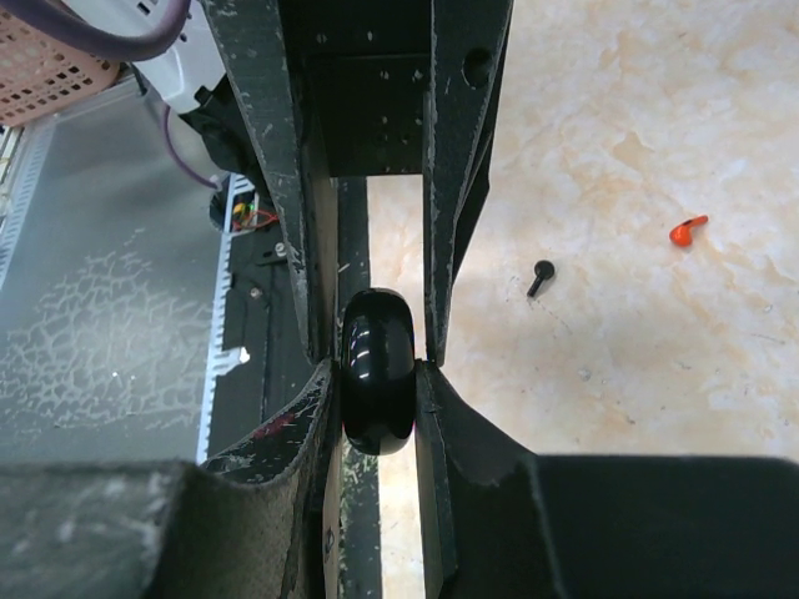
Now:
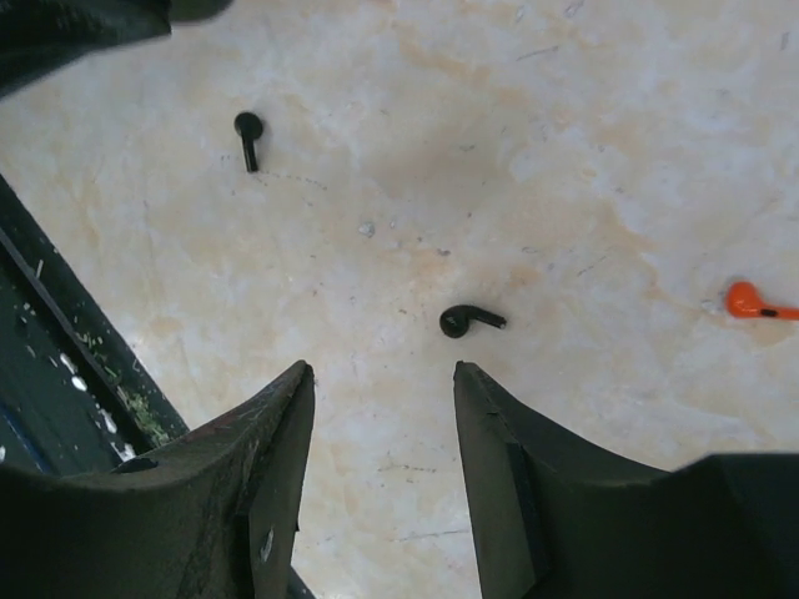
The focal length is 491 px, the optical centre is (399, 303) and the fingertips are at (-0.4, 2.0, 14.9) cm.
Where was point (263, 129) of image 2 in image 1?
[551, 277]
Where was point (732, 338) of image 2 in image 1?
out of view
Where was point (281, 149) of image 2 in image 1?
[556, 294]
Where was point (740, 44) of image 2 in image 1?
out of view
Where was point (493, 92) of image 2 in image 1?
[722, 344]
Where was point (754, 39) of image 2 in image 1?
out of view
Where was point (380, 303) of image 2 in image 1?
[565, 425]
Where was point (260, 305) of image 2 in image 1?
[480, 376]
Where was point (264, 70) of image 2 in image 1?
[572, 245]
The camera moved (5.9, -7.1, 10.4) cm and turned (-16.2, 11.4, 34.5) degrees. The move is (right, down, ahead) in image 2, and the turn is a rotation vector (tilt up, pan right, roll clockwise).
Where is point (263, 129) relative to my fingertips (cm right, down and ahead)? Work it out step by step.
In image 1: (551, 277)
Lens distortion: small
Without the rotation = (551, 277) rotated by (16.2, -11.4, -34.5) degrees = (377, 85)
Parallax in x = 377 - 263 = 114 px
Pixels from centre = 377 - 399 = -22 px
Depth = (focal length × move right - pixels from centre × move ahead) / parallax = (491 × 5.9 - (-22) × 10.4) / 114 = (2896.9 - (-228.8)) / 114 = 3125.7 / 114 = 27.4 cm
Right of the camera = (x - centre x) × depth / focal length = (263 - 399) × 27.4 / 491 = -7.6 cm
Down from the camera = (y - centre y) × depth / focal length = (129 - 303) × 27.4 / 491 = -9.7 cm
Offset = (right, down, depth) - fingertips = (-7.6, -9.7, 27.4) - (-0.4, 2.0, 14.9) = (-7.2, -11.7, 12.5) cm
Between the fingers? no
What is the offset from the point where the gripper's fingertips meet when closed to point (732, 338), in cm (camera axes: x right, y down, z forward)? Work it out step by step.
In image 1: out of view, so can't triangulate
Depth ≈ 22.3 cm
Right of the camera ≈ 15.3 cm
Down from the camera ≈ 1.6 cm
Offset = (right, down, depth) - fingertips = (15.3, 1.6, 22.3) - (-0.4, 2.0, 14.9) = (15.7, -0.4, 7.4) cm
Between the fingers? no
